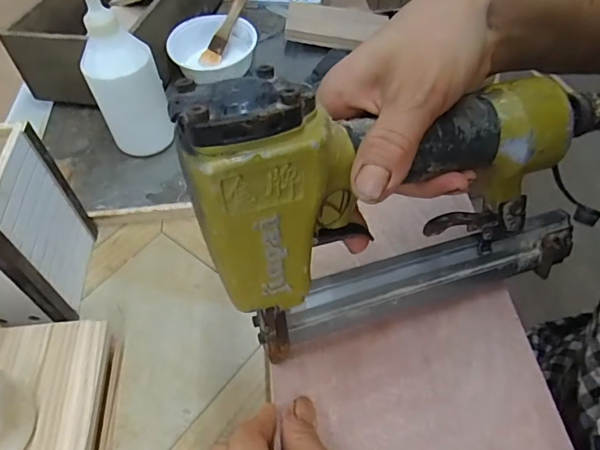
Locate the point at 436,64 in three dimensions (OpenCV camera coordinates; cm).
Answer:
(5.8, -6.8, 19.4)

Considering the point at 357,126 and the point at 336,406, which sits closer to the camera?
the point at 357,126

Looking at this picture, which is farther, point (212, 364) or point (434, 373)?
point (212, 364)

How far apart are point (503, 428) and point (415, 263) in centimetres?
10.5

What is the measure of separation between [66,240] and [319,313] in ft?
0.858

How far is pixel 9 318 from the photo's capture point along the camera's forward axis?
38.1 centimetres

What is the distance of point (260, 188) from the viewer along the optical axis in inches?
7.23

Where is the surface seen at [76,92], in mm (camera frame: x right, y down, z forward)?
(-278, -165, 563)

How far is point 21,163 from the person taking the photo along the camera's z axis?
341 mm

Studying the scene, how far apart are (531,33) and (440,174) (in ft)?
0.312

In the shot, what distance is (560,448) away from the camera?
25.5 cm

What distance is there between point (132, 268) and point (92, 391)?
147 mm

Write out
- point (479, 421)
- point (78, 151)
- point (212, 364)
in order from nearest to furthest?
point (479, 421) → point (212, 364) → point (78, 151)

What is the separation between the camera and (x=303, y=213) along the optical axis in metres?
0.198

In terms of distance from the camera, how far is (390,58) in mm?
204

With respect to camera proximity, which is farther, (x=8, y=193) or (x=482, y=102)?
(x=8, y=193)

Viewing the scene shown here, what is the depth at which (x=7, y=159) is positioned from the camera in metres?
0.327

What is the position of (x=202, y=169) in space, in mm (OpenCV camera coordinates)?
(-37, -21, 171)

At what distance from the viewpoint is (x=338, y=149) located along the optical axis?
0.206 meters

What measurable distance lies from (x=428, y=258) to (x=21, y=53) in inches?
20.45

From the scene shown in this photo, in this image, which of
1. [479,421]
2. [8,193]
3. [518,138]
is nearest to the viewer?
[518,138]

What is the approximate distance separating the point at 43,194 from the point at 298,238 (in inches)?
10.81

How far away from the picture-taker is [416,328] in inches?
11.84
